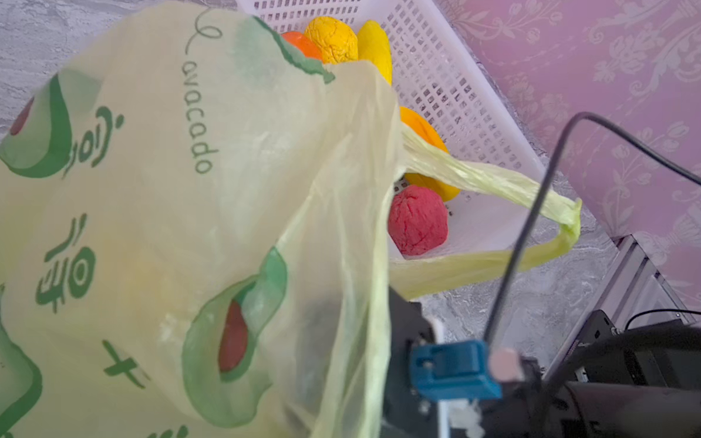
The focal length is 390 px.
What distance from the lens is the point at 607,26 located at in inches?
25.65

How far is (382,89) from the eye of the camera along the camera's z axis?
12.0 centimetres

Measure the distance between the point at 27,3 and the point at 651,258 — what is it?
3.094ft

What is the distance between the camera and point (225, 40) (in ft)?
0.436

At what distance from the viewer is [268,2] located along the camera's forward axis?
0.426 metres

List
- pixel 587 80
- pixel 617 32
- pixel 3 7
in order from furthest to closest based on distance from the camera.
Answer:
pixel 587 80, pixel 617 32, pixel 3 7

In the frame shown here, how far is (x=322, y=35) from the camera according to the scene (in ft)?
1.469

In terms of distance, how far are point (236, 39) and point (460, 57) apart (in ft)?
1.366

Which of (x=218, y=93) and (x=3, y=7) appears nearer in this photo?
(x=218, y=93)

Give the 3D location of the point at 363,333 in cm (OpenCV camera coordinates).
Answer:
(0.2, 2.4, 8.8)

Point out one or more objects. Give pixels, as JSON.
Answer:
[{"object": "blue connector", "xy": [455, 371]}]

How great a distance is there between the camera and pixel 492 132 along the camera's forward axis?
49.2 cm

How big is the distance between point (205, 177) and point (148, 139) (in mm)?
24

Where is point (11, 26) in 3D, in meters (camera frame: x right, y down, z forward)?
(-0.312, -0.164, 0.343)

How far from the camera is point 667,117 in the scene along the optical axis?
0.645m

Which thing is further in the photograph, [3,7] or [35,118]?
[3,7]

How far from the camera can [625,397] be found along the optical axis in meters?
0.153

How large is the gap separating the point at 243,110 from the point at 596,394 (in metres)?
0.167
